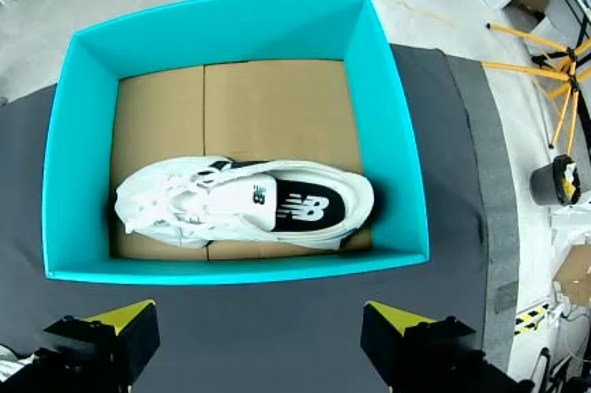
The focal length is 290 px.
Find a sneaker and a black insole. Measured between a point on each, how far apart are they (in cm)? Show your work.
Sneaker: pixel (180, 201), depth ≈ 28.2 cm
Black insole: pixel (309, 206), depth ≈ 31.3 cm
Gap in the image plane ≈ 13.4 cm
Depth gap = 31.3 - 28.2 = 3.1 cm
Total distance = sqrt(gap in the image plane^2 + depth gap^2) = sqrt(13.4^2 + 3.1^2) = 13.8 cm
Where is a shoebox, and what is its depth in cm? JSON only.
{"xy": [287, 74], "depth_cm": 38.3}
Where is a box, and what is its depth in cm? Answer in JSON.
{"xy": [281, 23], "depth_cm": 30.6}
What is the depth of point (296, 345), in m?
0.34
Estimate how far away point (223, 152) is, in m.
0.37
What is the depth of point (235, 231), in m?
0.27
